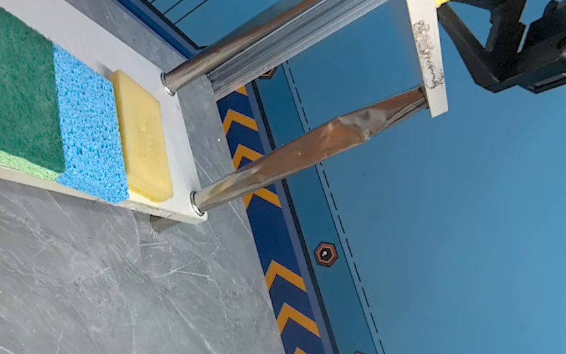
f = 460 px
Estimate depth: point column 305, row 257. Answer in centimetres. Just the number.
89.7
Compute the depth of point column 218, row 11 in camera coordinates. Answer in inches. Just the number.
34.2
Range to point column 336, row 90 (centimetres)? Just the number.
95.8
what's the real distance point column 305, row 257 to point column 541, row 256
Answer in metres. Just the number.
0.368
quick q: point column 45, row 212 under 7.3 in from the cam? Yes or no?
No.
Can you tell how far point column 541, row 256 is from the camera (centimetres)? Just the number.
78.8
